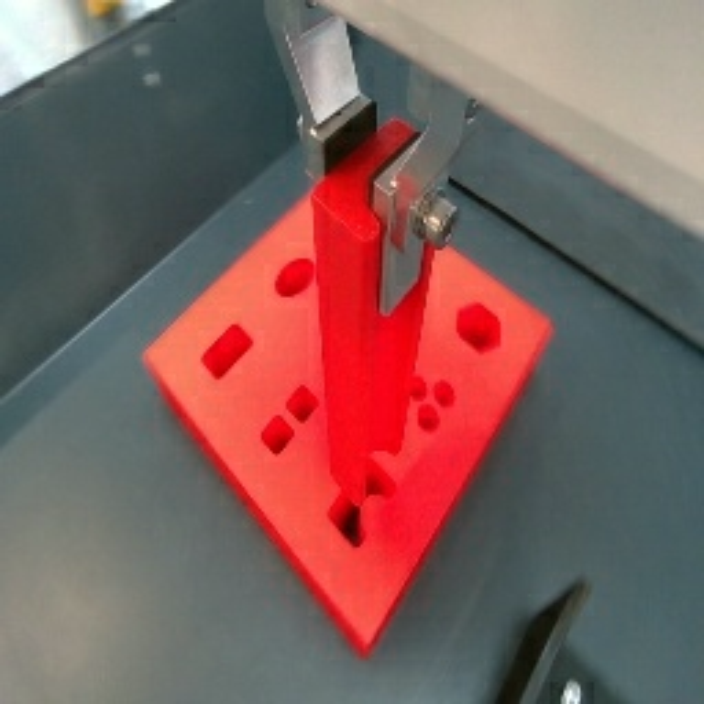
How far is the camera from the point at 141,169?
398mm

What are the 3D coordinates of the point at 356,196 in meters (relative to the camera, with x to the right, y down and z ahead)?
(0.004, -0.034, 0.127)

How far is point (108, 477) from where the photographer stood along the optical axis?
337 mm

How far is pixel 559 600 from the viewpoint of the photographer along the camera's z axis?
0.243 meters

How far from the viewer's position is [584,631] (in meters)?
0.284

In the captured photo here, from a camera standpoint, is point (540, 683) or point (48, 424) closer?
point (540, 683)

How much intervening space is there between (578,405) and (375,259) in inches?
11.91

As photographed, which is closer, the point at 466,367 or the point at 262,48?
the point at 466,367

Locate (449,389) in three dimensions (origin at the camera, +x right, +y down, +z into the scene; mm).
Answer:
(77, 20, 314)

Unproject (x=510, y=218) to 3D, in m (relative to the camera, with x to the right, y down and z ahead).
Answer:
(0.179, -0.108, 0.460)

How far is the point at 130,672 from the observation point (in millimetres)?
276

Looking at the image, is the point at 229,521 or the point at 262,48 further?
the point at 262,48

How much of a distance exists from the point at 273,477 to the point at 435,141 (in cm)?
21.5

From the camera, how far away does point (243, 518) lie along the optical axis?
0.321 metres

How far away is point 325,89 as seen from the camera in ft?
0.396

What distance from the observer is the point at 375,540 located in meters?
0.264

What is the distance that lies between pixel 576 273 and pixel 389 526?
0.958ft

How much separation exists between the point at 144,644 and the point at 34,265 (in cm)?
25.1

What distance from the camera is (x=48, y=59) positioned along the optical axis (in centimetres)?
33.0

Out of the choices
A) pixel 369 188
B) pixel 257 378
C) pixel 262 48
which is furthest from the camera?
pixel 262 48

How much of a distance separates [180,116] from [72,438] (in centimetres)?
24.0

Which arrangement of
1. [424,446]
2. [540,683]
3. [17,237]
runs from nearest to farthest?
[540,683] < [424,446] < [17,237]

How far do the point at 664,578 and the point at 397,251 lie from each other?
302 mm
